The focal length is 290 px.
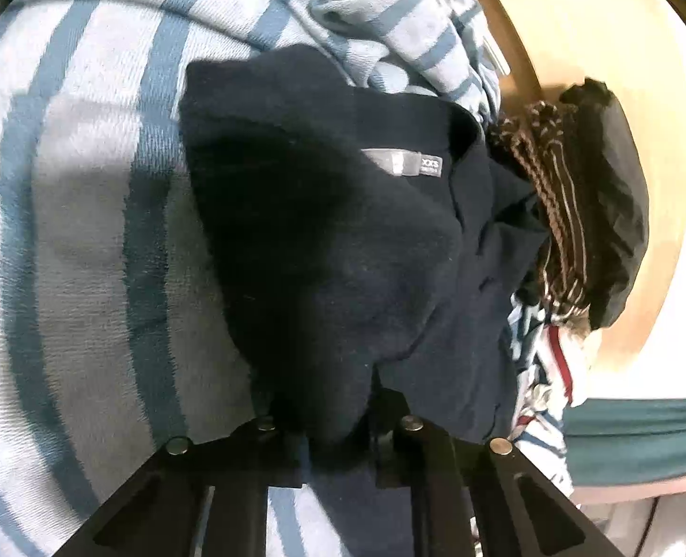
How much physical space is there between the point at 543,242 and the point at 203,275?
1.147 feet

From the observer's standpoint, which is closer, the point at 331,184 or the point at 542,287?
the point at 331,184

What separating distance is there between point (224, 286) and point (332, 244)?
0.132 ft

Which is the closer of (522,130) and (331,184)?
(331,184)

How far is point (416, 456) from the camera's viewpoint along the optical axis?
69 mm

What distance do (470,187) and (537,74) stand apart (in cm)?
35.6

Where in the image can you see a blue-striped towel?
(82,251)

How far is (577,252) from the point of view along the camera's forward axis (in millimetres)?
265

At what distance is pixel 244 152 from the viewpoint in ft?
0.27

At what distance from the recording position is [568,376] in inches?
21.80

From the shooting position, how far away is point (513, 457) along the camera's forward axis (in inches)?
2.36

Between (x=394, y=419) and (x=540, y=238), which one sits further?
(x=540, y=238)

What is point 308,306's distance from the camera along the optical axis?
89 mm

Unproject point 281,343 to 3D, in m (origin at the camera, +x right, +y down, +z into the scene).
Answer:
(-0.020, 0.021, 0.093)

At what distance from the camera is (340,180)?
87mm

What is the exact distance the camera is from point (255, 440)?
0.240 ft

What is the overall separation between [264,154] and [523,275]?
0.976ft

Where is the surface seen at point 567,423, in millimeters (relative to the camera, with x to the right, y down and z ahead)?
(834, 531, 741)

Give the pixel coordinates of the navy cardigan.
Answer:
(342, 261)
